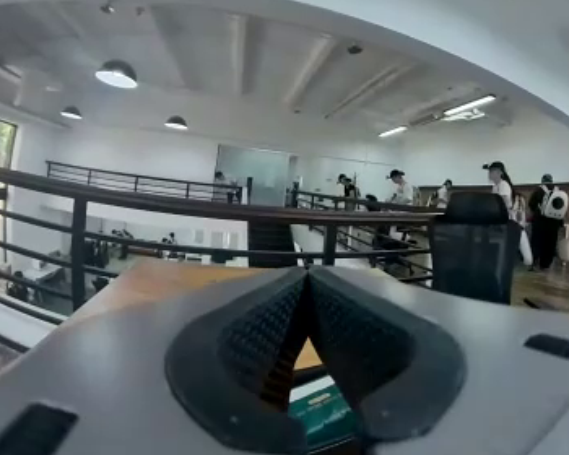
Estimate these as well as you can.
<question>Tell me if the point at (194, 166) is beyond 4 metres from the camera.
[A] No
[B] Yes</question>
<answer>[B] Yes</answer>
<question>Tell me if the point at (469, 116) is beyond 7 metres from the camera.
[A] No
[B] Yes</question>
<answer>[A] No</answer>
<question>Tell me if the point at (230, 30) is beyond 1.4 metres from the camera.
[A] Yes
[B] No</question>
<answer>[A] Yes</answer>
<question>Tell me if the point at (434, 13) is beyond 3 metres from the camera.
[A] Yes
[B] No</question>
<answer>[B] No</answer>
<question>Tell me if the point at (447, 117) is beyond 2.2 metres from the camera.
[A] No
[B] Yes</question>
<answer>[B] Yes</answer>
